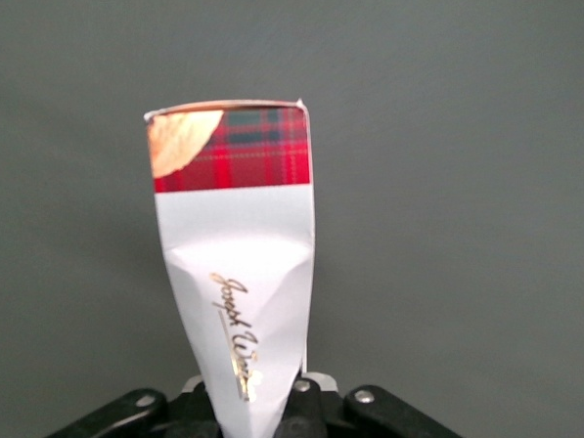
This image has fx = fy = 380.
Say the depth of pixel 110,423. Report lengths in cm. Answer: about 9.7 centimeters
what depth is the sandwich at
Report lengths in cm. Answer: No sandwich in view, so I can't say.
